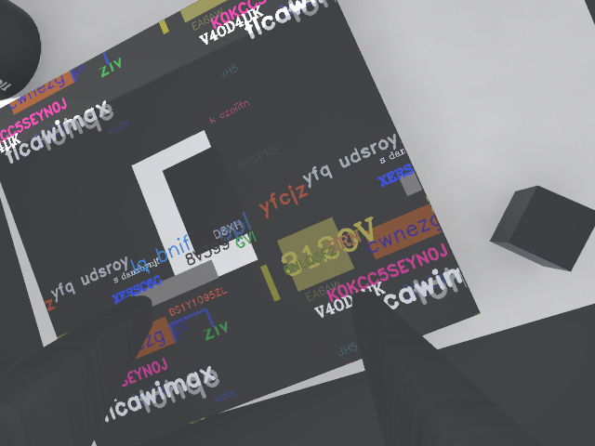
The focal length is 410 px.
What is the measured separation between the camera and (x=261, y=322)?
21.5 cm

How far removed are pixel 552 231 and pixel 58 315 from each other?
10.46 inches

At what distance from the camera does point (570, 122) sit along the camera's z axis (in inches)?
8.69

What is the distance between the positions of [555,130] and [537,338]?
11.4 cm

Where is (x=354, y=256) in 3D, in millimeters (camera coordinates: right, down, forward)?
(29, 17, 208)

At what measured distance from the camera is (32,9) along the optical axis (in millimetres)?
275

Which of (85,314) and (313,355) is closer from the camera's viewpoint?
(313,355)

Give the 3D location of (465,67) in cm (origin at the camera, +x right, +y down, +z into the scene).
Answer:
(9.5, -8.8, 23.0)

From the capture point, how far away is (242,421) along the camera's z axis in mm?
247

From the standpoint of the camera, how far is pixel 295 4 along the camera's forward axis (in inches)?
8.49

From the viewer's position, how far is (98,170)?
23.2 centimetres

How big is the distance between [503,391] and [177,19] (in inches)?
10.74

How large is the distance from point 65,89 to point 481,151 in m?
0.24

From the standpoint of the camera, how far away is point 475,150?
0.749ft

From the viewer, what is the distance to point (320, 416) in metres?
0.24
